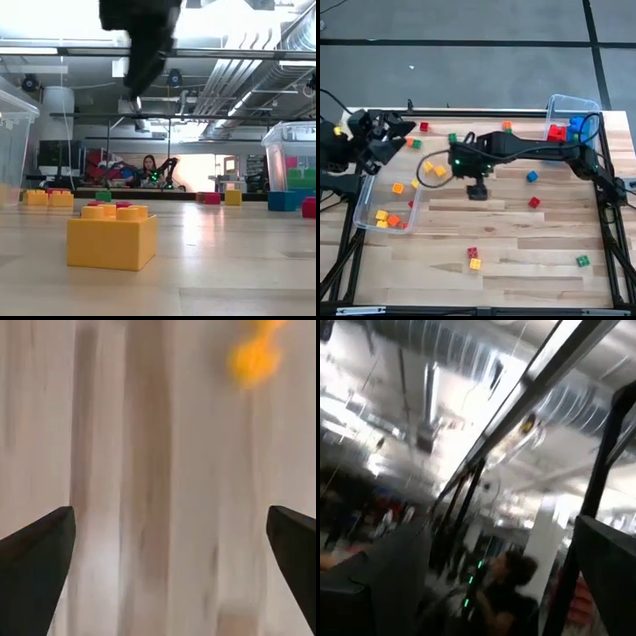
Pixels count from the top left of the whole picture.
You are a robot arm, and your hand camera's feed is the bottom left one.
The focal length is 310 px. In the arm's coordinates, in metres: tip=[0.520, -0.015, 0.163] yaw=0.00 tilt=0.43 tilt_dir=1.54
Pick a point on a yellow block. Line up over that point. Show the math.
Yellow block: pixel (258, 341)
Going straight down, the gripper lands at: (155, 499)
Gap right in the picture ≈ 0.086 m
Gap up in the picture ≈ 0.133 m
Picture right, in the arm's axes = (cos(yaw), sin(yaw)) = (cos(0.00), sin(0.00)) = (1.000, 0.000)
Picture up, in the arm's axes = (-sin(yaw), cos(yaw)) = (0.000, 1.000)
Move = gap right × picture right + gap up × picture up = 0.086 × (1.000, 0.000) + 0.133 × (0.000, 1.000) = (0.086, 0.133) m
New position = tip + move = (0.520, -0.015) + (0.086, 0.133) = (0.606, 0.118) m
Distance to move = √(0.086² + 0.133²) = 0.158 m
Lined up before the move (within 0.02 m)? 0.158 ≥ 0.02, so no
